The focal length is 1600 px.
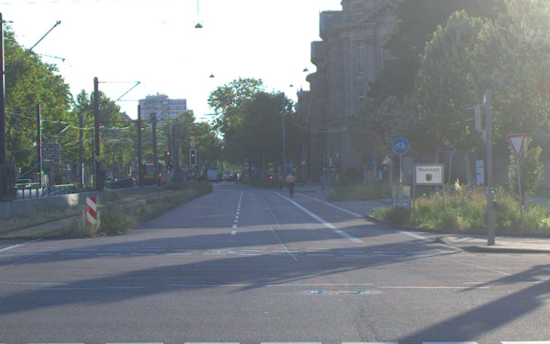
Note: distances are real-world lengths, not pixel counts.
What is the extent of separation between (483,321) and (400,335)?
1.71m

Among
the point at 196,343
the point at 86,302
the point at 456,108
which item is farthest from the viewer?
the point at 456,108

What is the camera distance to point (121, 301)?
63.2ft

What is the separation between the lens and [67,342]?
14.6 metres

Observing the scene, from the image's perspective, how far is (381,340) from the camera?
48.7 feet

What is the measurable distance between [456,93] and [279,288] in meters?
43.3

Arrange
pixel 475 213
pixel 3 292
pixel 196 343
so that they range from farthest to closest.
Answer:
pixel 475 213 → pixel 3 292 → pixel 196 343

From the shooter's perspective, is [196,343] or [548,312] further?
[548,312]

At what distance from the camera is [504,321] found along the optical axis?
54.5 feet

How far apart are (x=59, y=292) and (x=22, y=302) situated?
1.63 m

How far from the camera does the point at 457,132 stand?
64.2 meters

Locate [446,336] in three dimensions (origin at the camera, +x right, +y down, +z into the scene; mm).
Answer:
(1628, 1553, 15166)

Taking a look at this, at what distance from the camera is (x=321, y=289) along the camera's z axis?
2133 cm

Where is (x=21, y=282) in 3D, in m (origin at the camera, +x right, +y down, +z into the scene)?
(-3.65, 1.57, 22.98)

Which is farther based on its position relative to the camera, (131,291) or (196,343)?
(131,291)

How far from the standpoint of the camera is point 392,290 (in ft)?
68.6

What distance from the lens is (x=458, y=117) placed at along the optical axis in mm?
63904

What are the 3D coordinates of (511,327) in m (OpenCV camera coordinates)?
(2.37, 1.55, 15.99)

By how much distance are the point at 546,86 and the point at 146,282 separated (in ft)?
94.7

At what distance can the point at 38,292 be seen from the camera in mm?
20904

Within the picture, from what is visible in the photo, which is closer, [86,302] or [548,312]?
[548,312]

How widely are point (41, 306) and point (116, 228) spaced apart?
75.1ft

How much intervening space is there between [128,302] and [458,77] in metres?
45.4
